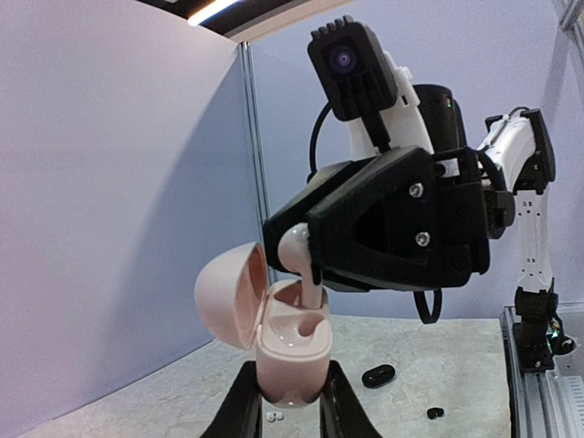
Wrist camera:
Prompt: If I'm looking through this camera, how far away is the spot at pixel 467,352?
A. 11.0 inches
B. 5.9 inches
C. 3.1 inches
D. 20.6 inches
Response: D

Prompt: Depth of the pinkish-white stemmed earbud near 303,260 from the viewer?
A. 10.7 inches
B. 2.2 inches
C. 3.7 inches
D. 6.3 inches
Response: C

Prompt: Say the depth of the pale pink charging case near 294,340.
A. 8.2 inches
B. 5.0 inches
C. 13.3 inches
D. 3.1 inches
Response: D

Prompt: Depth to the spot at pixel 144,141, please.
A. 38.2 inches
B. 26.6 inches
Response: B

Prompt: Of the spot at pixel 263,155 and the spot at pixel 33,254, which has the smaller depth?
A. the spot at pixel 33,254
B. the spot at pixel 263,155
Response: A

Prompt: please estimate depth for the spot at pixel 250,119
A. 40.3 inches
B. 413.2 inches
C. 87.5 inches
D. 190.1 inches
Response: A

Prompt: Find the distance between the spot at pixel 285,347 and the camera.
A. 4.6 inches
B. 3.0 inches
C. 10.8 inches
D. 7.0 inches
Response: B

